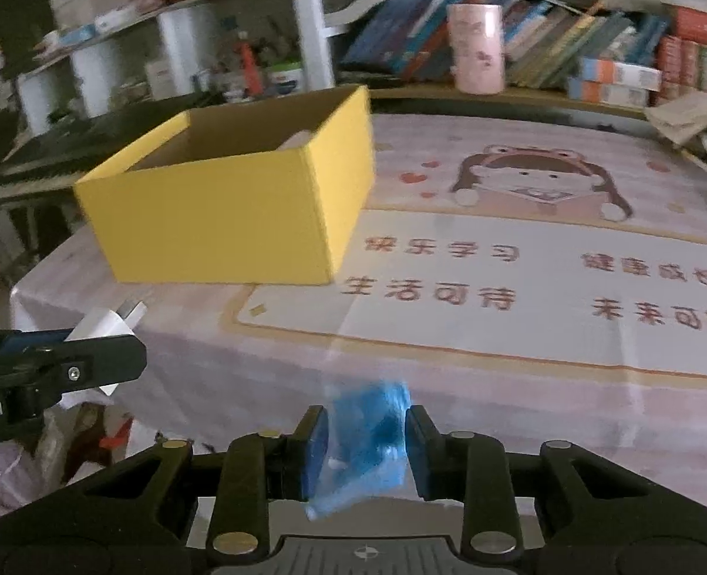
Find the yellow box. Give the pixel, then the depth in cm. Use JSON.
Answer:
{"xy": [227, 214], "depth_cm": 33.6}

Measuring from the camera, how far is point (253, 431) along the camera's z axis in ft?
1.260

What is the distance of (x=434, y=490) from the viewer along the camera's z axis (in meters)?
0.089

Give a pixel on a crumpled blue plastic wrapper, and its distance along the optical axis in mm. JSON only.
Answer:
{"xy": [368, 450], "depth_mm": 126}

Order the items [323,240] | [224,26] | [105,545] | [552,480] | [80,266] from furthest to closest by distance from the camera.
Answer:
[224,26], [80,266], [323,240], [552,480], [105,545]

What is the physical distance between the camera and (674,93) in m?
0.617

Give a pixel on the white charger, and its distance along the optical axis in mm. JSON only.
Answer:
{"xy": [107, 326], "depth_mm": 163}

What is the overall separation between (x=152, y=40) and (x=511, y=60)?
3.584 ft

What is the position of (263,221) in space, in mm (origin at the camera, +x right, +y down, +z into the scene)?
(-70, -51, 335)

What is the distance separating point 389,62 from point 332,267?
61.6 cm

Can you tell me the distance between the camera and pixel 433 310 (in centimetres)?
32.3

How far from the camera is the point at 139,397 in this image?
458mm

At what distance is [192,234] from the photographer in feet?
1.170

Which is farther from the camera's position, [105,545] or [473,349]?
[473,349]

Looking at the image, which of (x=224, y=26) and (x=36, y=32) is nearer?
(x=224, y=26)

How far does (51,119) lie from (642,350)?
179.1cm

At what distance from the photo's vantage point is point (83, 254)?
1.624ft

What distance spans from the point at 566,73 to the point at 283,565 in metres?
0.858

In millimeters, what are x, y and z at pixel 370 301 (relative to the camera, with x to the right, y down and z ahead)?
(13, 11, 341)

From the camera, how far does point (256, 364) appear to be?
12.43 inches
